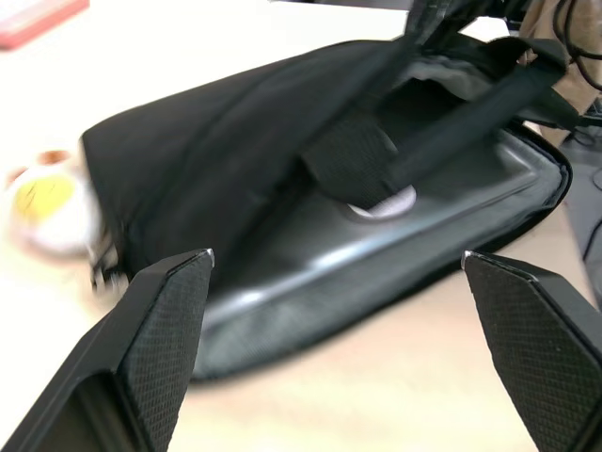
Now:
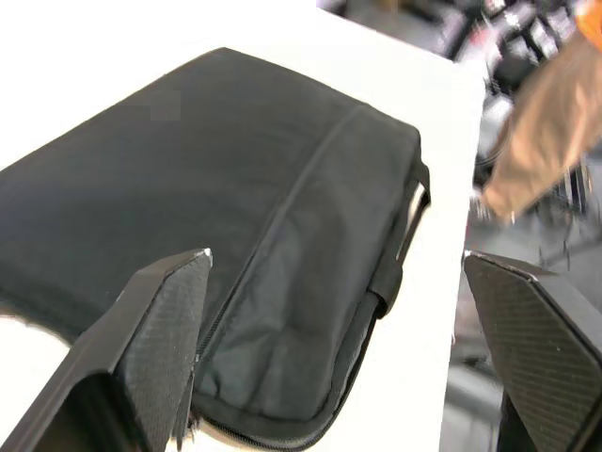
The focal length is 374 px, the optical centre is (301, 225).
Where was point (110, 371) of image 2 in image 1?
on the gripper
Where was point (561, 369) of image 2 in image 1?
on the gripper
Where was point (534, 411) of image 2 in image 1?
on the gripper
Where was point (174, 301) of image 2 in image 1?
on the gripper
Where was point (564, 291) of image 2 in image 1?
on the gripper
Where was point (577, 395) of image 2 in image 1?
on the gripper
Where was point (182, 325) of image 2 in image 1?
on the gripper
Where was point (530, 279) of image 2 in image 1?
on the gripper
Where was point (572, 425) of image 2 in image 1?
on the gripper
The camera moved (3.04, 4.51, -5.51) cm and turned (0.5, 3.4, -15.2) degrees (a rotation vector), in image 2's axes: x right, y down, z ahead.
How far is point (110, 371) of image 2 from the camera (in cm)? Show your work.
Same point in image 1: it moves with the camera, so can't triangulate
Estimated depth ≈ 5.8 cm
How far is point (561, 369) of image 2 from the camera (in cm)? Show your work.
Same point in image 1: it moves with the camera, so can't triangulate
Estimated depth ≈ 6.8 cm
